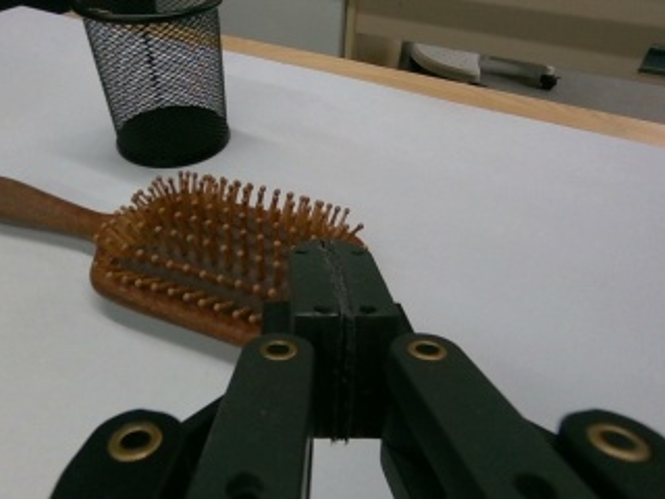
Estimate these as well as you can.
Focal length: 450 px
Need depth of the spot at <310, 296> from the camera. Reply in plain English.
In this image, the depth of the spot at <310, 296> is roughly 0.068m.
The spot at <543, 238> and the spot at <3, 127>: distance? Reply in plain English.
Measured point to point, the spot at <543, 238> and the spot at <3, 127> are 0.389m apart.
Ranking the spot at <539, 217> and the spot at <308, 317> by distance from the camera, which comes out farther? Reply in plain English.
Between the spot at <539, 217> and the spot at <308, 317>, the more distant from the lens is the spot at <539, 217>.
